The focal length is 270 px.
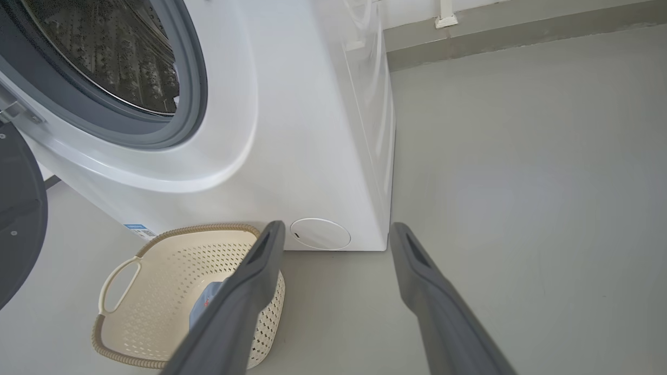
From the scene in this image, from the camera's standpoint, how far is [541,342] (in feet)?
1.117

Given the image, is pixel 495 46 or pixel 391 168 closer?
pixel 391 168

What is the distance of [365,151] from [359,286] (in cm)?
25.5

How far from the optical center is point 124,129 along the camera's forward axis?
1.354ft

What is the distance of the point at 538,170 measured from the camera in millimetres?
510

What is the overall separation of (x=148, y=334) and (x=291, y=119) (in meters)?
0.505

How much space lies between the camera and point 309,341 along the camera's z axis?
435 mm

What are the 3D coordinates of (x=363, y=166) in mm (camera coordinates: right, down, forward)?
(39, -27, 340)

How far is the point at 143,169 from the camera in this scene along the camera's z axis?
1.465ft

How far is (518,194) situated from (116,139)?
2.307 feet

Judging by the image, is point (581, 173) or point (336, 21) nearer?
point (336, 21)

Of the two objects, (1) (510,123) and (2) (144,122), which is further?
(1) (510,123)

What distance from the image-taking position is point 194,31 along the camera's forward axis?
0.256 metres

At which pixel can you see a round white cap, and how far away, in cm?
[319,232], 47.6 cm

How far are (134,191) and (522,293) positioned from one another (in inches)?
26.26

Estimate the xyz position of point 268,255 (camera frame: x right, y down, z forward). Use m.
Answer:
(-0.020, 0.021, 0.081)

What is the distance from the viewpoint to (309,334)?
0.443m

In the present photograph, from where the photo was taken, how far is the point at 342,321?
0.439 meters
